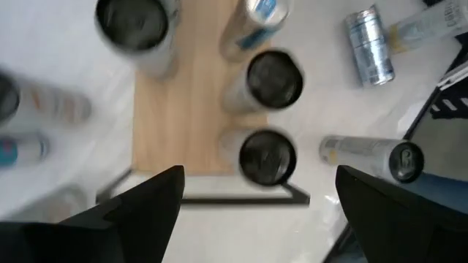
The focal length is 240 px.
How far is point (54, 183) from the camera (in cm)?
34.8
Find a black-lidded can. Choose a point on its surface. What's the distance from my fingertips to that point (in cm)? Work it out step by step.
Where the fingertips would meet: at (258, 175), depth ≈ 11.0 cm
Black-lidded can: at (257, 150), depth ≈ 20.9 cm
Ahead = object depth − fingertip depth = 20.9 − 11.0 = 9.9 cm
Right of the fingertips ≈ 0.9 cm
Down from the fingertips ≈ -0.5 cm
Distance = √(ahead² + right² + down²) = √(9.9² + 0.9² + (-0.5)²) = 10.0 cm
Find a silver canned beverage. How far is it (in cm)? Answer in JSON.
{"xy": [366, 33], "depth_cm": 40.5}
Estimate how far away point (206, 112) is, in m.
0.352
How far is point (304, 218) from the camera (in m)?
0.444
